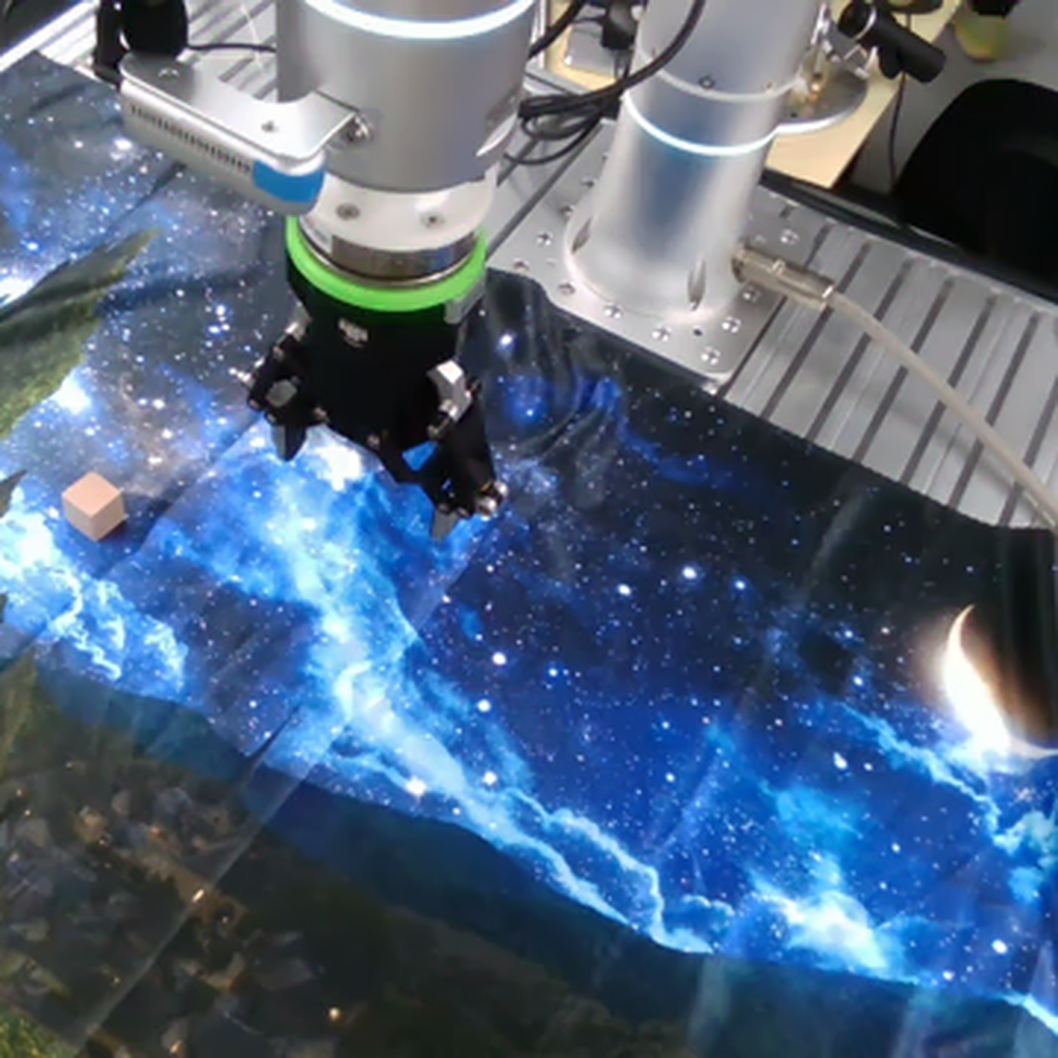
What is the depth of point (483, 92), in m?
0.496
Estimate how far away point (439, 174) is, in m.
0.517
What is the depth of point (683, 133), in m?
1.011
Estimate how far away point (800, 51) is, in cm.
97.3
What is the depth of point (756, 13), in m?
0.927
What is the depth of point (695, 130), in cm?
100.5
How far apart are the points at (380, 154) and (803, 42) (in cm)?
57.7
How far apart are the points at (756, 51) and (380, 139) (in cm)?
54.4
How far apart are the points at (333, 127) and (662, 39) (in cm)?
55.1
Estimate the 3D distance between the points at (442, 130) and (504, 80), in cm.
3.0
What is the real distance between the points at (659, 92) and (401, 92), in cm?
57.0
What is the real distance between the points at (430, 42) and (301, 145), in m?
0.072
